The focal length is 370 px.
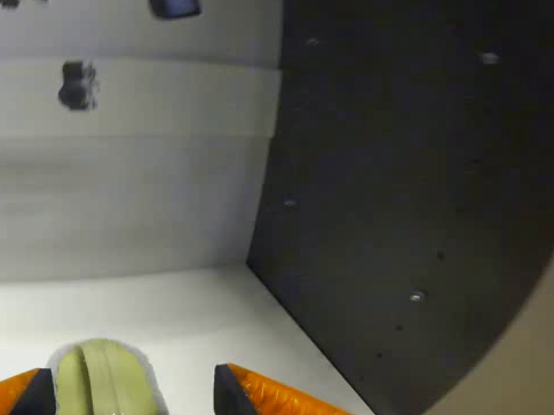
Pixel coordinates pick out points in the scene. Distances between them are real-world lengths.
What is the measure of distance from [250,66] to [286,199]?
14.7cm

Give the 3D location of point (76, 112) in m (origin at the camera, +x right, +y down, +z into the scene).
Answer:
(-0.161, -0.092, 0.259)

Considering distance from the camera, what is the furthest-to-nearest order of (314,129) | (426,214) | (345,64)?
(314,129) → (345,64) → (426,214)

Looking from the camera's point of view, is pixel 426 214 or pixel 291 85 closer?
pixel 426 214

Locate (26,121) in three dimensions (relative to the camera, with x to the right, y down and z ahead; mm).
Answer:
(-197, -82, 237)

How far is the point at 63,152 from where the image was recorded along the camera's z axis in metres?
0.266

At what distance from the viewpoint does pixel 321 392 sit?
256 millimetres

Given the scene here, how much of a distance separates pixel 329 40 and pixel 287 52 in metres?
0.062

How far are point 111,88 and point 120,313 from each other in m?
0.226

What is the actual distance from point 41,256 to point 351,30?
0.356 m

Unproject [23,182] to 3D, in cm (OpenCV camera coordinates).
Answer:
(-21.3, -2.5, 25.5)

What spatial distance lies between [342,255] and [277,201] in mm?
106

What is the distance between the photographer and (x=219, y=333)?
0.300 m

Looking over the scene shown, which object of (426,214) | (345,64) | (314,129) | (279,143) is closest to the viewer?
(426,214)

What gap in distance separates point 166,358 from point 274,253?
165 millimetres

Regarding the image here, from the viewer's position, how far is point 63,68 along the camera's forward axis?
0.782 ft

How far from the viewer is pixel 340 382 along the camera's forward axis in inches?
10.66

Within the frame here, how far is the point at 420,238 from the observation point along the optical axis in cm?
22.1

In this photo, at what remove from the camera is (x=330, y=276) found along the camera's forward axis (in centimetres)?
30.0

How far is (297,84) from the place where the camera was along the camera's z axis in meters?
0.322

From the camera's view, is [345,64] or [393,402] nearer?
[393,402]

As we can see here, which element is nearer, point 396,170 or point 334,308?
point 396,170

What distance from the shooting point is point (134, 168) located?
30.8 centimetres
